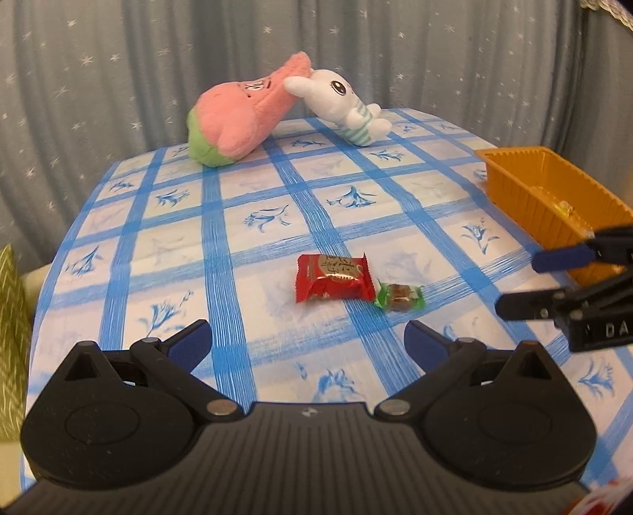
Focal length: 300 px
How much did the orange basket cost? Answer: I can't tell what the basket cost, as no price can be seen in the photo.
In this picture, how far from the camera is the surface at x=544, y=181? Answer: Around 38.3 cm
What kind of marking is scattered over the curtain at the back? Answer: The grey curtain is dotted with small, pale stars.
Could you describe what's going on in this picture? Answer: A black gripper reaches toward a cloth-covered table where two small wrapped items lie near the middle. Two soft toys rest at the far end and an orange basket sits on the right, where another black gripper also pokes in. A curtain hangs behind it all.
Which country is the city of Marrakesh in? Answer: Morocco
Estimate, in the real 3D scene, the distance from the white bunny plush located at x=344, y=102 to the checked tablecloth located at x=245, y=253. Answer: Around 29.1 cm
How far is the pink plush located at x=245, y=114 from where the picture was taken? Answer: Around 39.7 cm
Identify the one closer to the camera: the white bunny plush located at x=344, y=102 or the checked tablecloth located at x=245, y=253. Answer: The checked tablecloth
